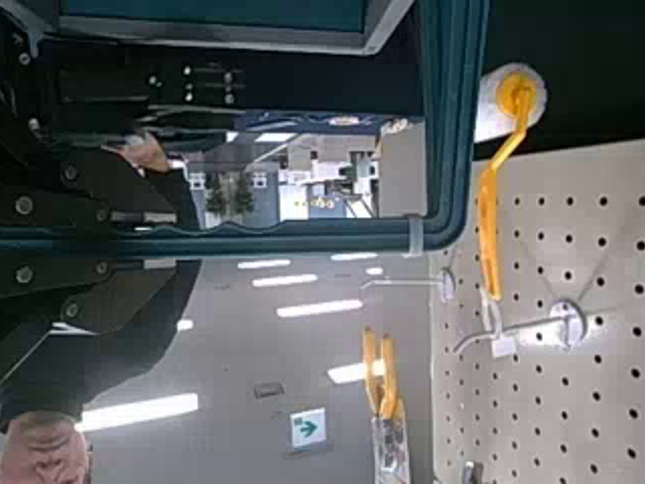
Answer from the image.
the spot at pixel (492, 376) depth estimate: 42.1 cm
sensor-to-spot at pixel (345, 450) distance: 320.1 cm
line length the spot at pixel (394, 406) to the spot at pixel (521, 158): 28.6 cm
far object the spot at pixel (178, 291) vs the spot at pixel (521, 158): the spot at pixel (178, 291)
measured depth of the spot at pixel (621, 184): 27.7 cm
